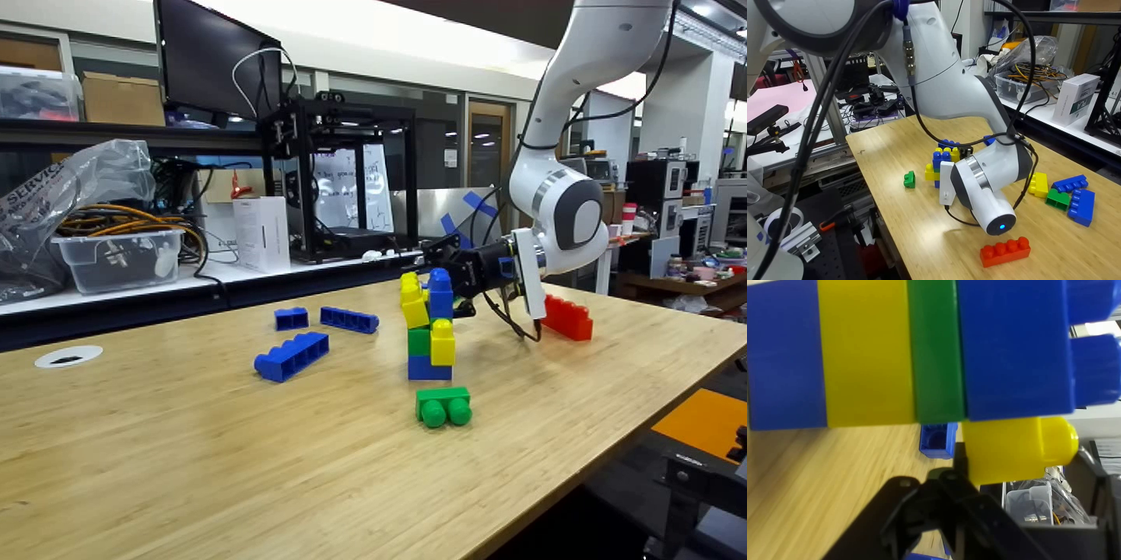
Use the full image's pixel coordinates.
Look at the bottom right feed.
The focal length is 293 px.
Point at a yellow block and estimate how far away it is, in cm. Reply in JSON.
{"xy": [1004, 451], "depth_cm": 14.1}
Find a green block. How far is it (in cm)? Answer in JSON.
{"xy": [936, 352], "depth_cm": 11.4}
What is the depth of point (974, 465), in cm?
14.3
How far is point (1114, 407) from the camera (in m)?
1.857
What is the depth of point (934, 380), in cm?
11.6
